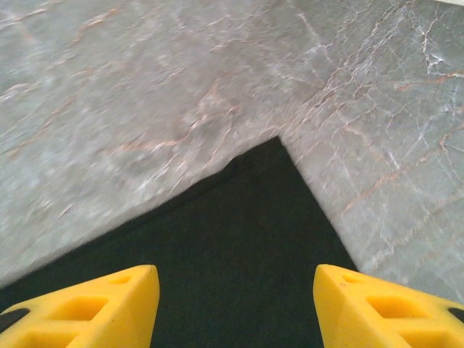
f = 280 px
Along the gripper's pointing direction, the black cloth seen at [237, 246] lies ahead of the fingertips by 5.6 centimetres.
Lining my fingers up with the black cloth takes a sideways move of 0.1 centimetres to the right.
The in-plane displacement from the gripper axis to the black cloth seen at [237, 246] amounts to 0.1 centimetres to the right and 3.5 centimetres down.
